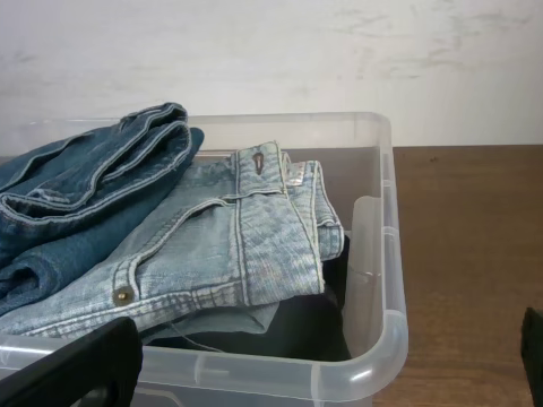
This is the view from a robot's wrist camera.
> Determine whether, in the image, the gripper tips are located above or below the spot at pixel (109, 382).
above
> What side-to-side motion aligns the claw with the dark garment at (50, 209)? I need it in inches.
left 5.6
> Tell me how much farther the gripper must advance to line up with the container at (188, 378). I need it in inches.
0.8
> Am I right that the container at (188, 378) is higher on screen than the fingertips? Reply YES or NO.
NO
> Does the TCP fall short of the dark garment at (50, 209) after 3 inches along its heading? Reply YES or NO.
YES
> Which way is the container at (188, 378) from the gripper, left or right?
left
